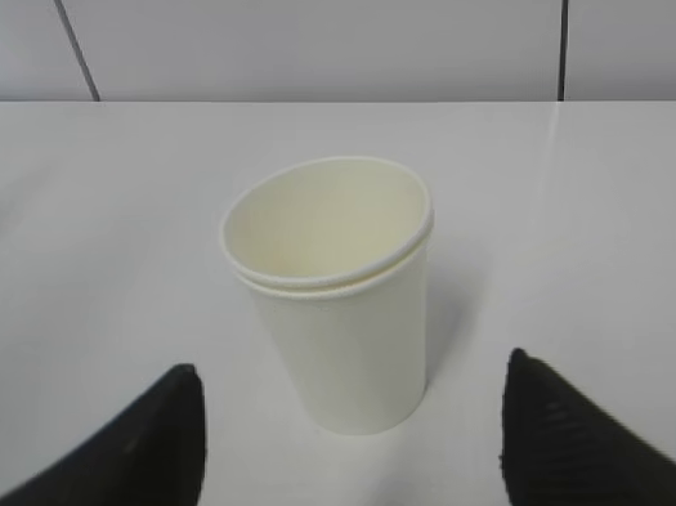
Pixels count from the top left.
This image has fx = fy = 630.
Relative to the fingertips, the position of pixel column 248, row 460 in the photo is lower.
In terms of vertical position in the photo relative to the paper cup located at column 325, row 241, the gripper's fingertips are further down.
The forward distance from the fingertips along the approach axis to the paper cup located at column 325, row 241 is 13cm.
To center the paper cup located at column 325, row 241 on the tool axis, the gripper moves 1cm left and 2cm down.
